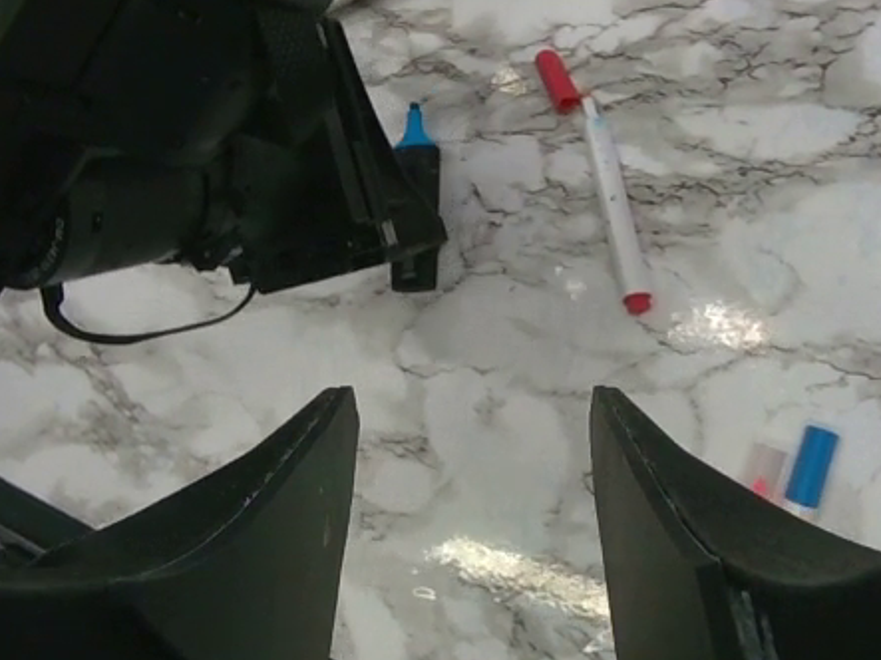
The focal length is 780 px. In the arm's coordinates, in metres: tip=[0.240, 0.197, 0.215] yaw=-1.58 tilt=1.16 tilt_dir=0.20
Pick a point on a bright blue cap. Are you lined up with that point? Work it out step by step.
Bright blue cap: pixel (806, 484)
Where the gripper would land if lowered vertically: (705, 452)
Gap right in the image ≈ 0.040 m
Gap up in the image ≈ -0.014 m
Image right, in the arm's axes = (cos(yaw), sin(yaw)) = (cos(-1.58), sin(-1.58)) = (-0.009, -1.000)
Image up, in the arm's axes = (-sin(yaw), cos(yaw)) = (1.000, -0.009)
Move = gap right * image right + gap up * image up = 0.040 * (-0.009, -1.000) + (-0.014) * (1.000, -0.009) = (-0.014, -0.040) m
Goal = tip + move = (0.240, 0.197) + (-0.014, -0.040) = (0.226, 0.157) m
Length of the move = sqrt((-0.014)^2 + (-0.040)^2) = 0.042 m
Lined up (within 0.02 m)? 0.042 >= 0.02, so no
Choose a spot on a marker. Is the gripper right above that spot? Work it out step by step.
Marker: pixel (621, 225)
Where the gripper would land if lowered vertically: (705, 452)
Gap right in the image ≈ -0.027 m
Gap up in the image ≈ 0.100 m
Image right, in the arm's axes = (cos(yaw), sin(yaw)) = (cos(-1.58), sin(-1.58)) = (-0.009, -1.000)
Image up, in the arm's axes = (-sin(yaw), cos(yaw)) = (1.000, -0.009)
Move = gap right * image right + gap up * image up = -0.027 * (-0.009, -1.000) + 0.100 * (1.000, -0.009) = (0.100, 0.026) m
Goal = tip + move = (0.240, 0.197) + (0.100, 0.026) = (0.340, 0.223) m
Length of the move = sqrt(0.100^2 + 0.026^2) = 0.103 m
Lined up (within 0.02 m)? 0.103 >= 0.02, so no
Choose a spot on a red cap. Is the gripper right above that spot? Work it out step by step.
Red cap: pixel (559, 82)
Where the gripper would land if lowered vertically: (705, 452)
Gap right in the image ≈ -0.052 m
Gap up in the image ≈ 0.176 m
Image right, in the arm's axes = (cos(yaw), sin(yaw)) = (cos(-1.58), sin(-1.58)) = (-0.009, -1.000)
Image up, in the arm's axes = (-sin(yaw), cos(yaw)) = (1.000, -0.009)
Move = gap right * image right + gap up * image up = -0.052 * (-0.009, -1.000) + 0.176 * (1.000, -0.009) = (0.176, 0.050) m
Goal = tip + move = (0.240, 0.197) + (0.176, 0.050) = (0.416, 0.247) m
Length of the move = sqrt(0.176^2 + 0.050^2) = 0.183 m
Lined up (within 0.02 m)? 0.183 >= 0.02, so no
